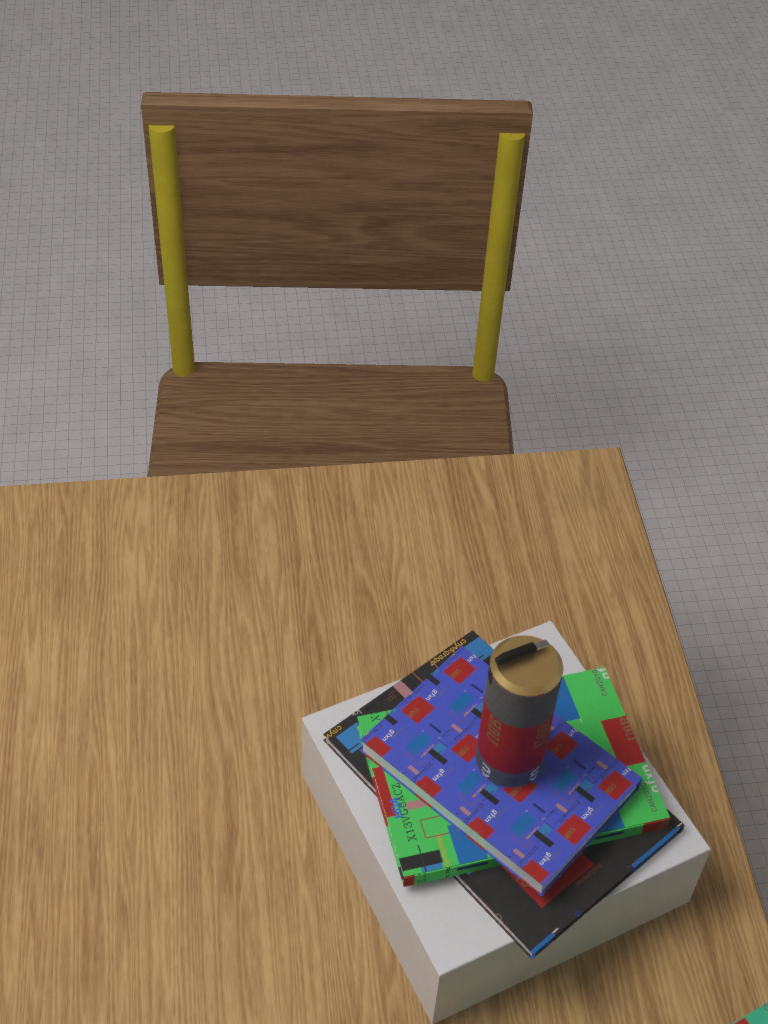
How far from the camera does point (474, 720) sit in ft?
3.84

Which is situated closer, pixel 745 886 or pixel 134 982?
pixel 134 982

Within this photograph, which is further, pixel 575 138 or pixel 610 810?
pixel 575 138

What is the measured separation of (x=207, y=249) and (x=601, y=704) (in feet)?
2.56

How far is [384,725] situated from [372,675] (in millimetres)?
195

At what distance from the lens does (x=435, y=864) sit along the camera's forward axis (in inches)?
43.52

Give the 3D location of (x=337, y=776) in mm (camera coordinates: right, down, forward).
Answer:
(-38, 214, 1181)

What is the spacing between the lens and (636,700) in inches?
53.21

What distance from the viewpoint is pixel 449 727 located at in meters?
1.17

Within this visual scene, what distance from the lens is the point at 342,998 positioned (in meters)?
1.15

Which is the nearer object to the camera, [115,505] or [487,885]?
[487,885]

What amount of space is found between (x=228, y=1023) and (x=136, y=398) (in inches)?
58.10

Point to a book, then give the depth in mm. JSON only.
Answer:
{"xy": [485, 809], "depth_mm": 1118}

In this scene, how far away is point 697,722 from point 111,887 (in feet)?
1.78

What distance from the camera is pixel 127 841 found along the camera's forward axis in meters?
1.24

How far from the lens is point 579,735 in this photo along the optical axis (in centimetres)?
116.6

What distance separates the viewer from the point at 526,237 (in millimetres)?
2782

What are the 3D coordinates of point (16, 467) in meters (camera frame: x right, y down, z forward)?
(-0.591, -0.072, 2.344)
